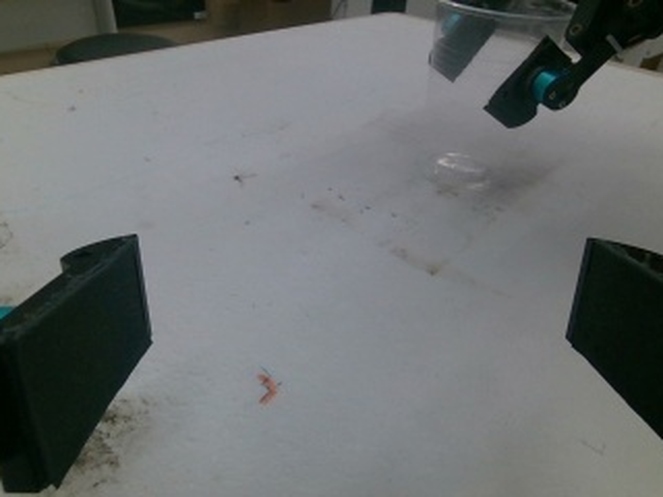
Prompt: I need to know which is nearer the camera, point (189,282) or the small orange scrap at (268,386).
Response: small orange scrap at (268,386)

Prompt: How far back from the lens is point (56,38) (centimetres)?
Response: 159.9

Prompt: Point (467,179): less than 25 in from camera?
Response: Yep

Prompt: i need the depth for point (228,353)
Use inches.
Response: 6.1

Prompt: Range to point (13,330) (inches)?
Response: 2.1

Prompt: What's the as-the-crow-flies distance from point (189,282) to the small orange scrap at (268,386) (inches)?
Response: 2.3

